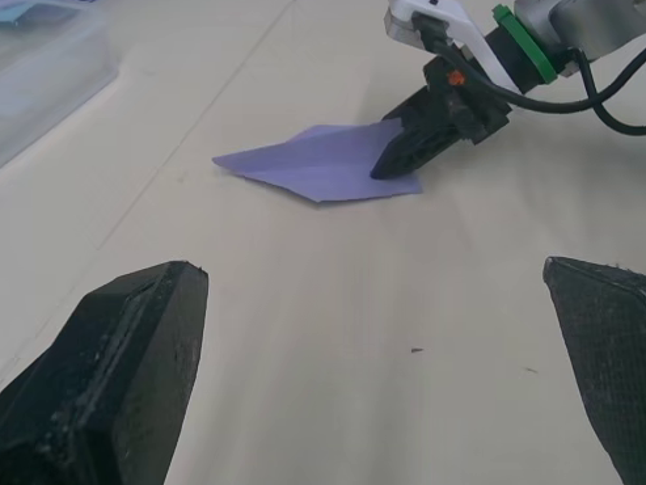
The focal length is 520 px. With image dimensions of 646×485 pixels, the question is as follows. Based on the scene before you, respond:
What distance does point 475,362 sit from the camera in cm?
28.2

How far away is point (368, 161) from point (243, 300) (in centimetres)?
14.4

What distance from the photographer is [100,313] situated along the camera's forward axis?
70 mm

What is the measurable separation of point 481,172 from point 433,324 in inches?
5.56

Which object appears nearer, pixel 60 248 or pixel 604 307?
pixel 604 307

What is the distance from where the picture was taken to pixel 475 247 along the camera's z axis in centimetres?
33.8

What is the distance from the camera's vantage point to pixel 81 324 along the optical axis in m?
0.068

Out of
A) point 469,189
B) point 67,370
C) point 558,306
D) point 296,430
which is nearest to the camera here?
point 67,370

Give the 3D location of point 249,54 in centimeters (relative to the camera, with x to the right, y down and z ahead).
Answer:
(-7.7, -19.8, 54.0)

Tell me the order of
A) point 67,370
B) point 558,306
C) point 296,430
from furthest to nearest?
point 296,430 → point 558,306 → point 67,370

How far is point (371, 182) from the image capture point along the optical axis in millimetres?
374

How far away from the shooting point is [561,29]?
30.3 centimetres

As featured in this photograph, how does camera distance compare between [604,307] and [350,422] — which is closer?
[604,307]

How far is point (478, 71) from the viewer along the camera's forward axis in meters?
0.313

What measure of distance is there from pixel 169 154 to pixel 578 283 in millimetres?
389

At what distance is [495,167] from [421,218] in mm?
80

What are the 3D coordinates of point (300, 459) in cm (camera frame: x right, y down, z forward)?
(-1.1, 10.6, 25.3)

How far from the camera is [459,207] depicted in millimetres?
362

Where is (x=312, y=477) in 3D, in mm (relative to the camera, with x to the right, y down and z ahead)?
(-5, 112, 247)

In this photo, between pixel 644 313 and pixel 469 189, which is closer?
pixel 644 313

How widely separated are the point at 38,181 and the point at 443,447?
362 mm

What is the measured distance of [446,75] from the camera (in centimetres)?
32.3

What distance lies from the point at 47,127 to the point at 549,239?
430mm
